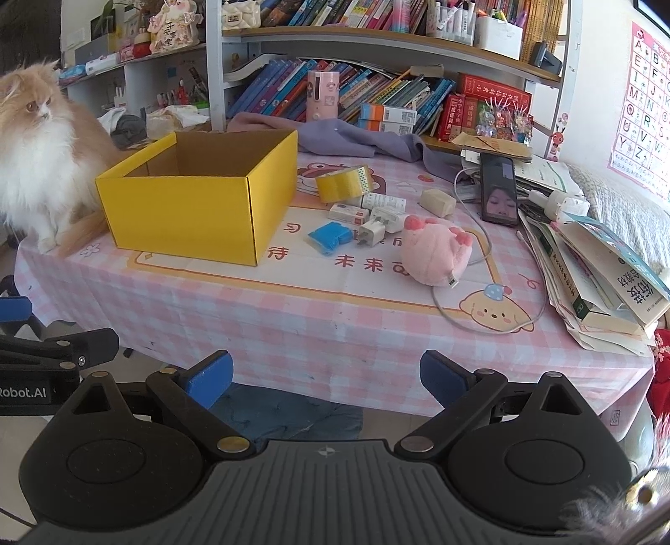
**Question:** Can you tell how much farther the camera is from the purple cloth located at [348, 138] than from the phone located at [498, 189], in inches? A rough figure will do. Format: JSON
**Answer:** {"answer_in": 7}

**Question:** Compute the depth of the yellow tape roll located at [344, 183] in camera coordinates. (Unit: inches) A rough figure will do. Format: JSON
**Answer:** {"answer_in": 18}

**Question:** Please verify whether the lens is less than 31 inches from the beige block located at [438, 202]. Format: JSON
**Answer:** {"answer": true}

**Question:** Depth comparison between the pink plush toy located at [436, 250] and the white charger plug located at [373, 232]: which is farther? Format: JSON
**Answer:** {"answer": "white charger plug"}

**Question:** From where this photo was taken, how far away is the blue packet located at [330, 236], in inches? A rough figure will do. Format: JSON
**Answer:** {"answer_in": 16}

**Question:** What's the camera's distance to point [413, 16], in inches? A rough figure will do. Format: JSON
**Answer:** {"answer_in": 22}

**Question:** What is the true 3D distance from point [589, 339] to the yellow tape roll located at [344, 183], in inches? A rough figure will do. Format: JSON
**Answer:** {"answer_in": 17}

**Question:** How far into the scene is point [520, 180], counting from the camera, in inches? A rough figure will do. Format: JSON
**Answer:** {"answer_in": 21}

